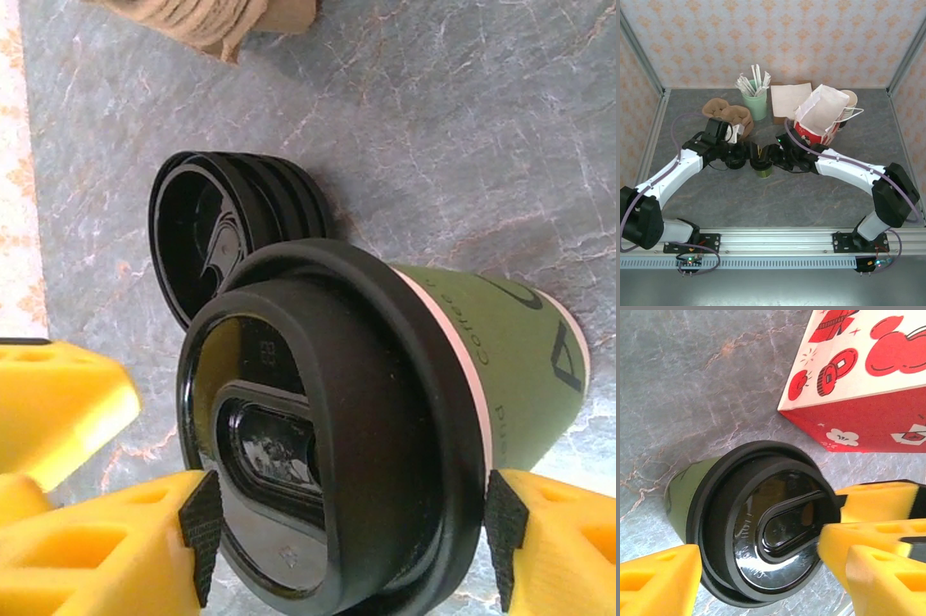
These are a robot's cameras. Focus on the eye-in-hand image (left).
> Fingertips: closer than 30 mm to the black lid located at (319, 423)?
Yes.
